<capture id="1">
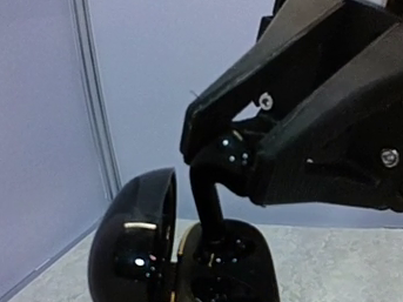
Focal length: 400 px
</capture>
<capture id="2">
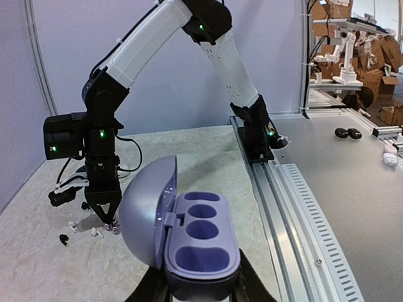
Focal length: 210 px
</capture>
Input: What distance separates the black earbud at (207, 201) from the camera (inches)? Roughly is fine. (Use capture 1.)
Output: 4 in.
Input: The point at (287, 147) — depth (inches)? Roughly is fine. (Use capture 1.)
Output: 3 in.
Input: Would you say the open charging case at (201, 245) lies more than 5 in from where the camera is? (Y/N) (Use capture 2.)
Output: N.
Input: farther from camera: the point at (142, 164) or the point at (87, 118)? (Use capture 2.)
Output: The point at (142, 164).
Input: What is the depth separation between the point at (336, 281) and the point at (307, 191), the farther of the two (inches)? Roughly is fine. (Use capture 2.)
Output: 7 in.
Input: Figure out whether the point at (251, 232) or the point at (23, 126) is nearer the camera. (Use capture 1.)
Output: The point at (251, 232).
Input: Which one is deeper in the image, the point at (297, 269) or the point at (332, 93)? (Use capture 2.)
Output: The point at (332, 93).
